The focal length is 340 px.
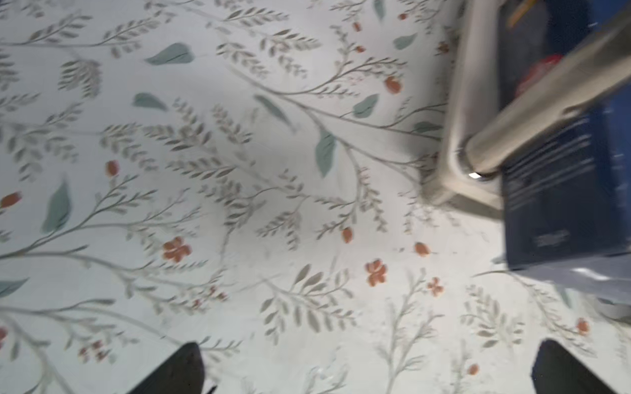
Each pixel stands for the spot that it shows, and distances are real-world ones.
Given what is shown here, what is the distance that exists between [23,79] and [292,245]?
199mm

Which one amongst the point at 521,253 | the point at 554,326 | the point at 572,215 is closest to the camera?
the point at 572,215

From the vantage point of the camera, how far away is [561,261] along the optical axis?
0.142 m

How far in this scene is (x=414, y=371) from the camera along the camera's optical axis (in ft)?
0.728

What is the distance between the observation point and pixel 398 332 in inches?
8.96

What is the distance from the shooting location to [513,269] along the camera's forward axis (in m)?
0.174

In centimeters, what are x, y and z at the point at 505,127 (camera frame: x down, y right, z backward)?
(-3.4, 10.0, -16.2)

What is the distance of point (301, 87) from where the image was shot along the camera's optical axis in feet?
0.881

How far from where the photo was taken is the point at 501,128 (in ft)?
0.544

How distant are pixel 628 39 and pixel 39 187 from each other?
11.72 inches

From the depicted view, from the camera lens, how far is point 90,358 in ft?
0.679

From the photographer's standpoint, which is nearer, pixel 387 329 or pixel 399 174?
pixel 387 329

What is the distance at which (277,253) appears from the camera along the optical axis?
23.2 centimetres

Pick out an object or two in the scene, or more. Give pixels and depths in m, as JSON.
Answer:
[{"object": "floral mat", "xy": [199, 178], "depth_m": 0.240}]

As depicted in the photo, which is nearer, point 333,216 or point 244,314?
point 244,314

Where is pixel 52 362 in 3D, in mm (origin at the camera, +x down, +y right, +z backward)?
(78, -132, -205)

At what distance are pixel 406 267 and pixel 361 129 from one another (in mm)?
105

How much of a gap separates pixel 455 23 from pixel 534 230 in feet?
0.790
